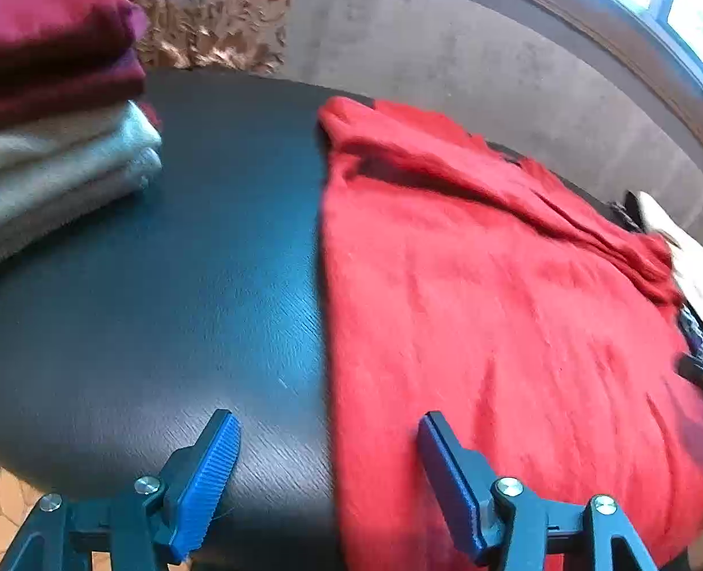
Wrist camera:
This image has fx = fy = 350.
Which would the camera see as farther away: point column 348, row 218 or point column 477, row 448?
Point column 348, row 218.
What's the camera's distance to point column 443, row 435 in cm?
Around 10.1 centimetres.
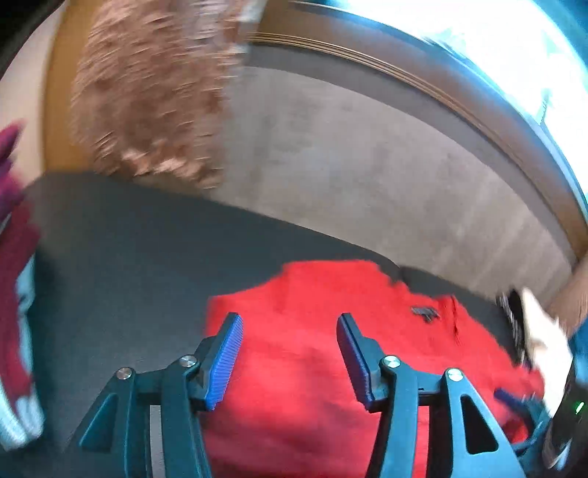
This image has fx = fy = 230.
Which would the camera see as farther away: point column 399, row 186 or point column 286, row 64?
Point column 399, row 186.
What's the camera's distance to point column 101, row 284 in cm?
Around 16.6 centimetres.
